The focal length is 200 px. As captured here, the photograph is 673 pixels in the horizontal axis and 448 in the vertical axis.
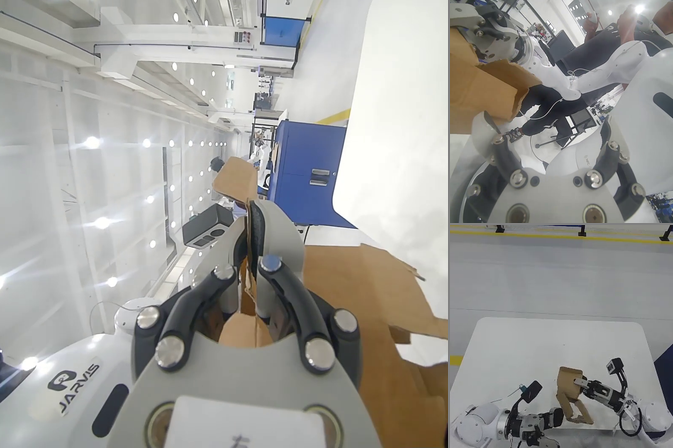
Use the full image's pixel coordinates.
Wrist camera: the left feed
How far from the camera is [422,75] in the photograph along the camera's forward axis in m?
0.30

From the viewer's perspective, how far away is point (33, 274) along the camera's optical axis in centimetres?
346.0

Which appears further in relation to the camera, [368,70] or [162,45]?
[162,45]

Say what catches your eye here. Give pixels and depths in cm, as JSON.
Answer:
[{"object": "white sticker", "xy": [244, 424], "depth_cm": 4.7}]

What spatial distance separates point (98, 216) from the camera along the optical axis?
14.823 ft

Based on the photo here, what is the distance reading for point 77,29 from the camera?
12.228ft

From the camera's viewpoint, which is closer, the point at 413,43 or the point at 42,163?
the point at 413,43

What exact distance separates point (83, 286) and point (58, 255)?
82.3 cm

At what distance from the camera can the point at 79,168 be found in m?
4.10

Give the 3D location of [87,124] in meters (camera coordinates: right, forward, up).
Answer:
(-2.785, 4.173, 2.032)

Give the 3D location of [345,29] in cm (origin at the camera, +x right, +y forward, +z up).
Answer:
(164.2, 238.6, 264.5)

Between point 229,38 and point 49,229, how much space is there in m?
5.47

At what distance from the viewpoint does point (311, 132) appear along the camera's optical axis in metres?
1.20

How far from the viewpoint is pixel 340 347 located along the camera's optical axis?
0.206 feet

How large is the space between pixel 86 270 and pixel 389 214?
5.10 meters

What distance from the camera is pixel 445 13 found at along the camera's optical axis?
241mm

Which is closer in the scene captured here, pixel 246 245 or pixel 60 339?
pixel 246 245

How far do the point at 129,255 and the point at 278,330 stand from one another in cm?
579.2
